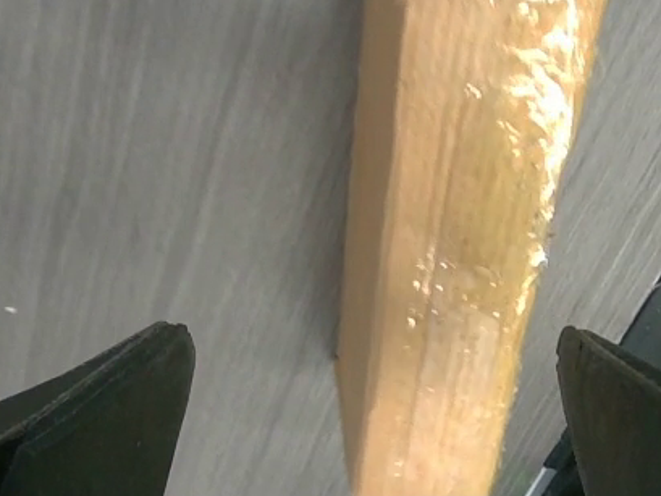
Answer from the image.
1. What is the depth value of the box seen at (458, 207)?
Somewhere near 0.176 metres.
2. I'm wondering how far the spot at (194, 398) is from the spot at (315, 225).
Around 0.105 metres, point to point.
3. Checking: how far is the spot at (600, 107) from my camera right now?
Somewhere near 0.268 metres.
4. I'd like the distance from the camera to the spot at (243, 382).
It's about 0.307 metres away.
5. The spot at (249, 302) to the box seen at (458, 207), how far?
It comes to 0.139 metres.
6. Which is farther out, the spot at (194, 398) or the spot at (377, 273)?
Farther: the spot at (194, 398)
7. what depth is the spot at (249, 302) at
Close to 0.290 metres.
